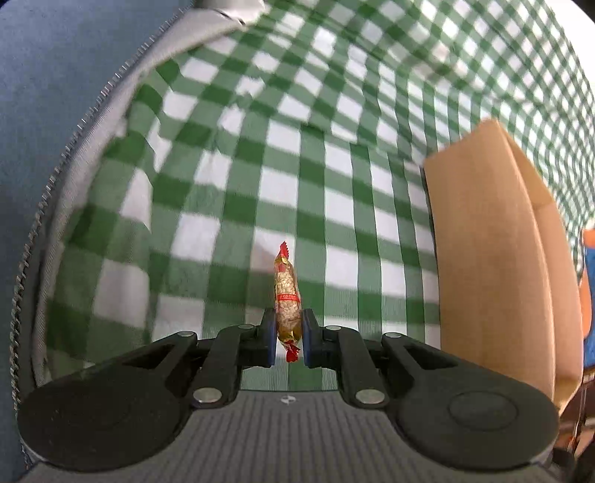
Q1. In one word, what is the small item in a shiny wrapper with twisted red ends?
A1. Candy

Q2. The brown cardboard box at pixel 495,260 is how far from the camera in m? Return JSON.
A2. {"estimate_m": 0.219}

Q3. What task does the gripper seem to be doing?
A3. Picking up a wrapped sweet

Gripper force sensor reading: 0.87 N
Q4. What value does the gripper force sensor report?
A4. The gripper force sensor reports 0.87 N.

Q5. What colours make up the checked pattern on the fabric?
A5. Green and white

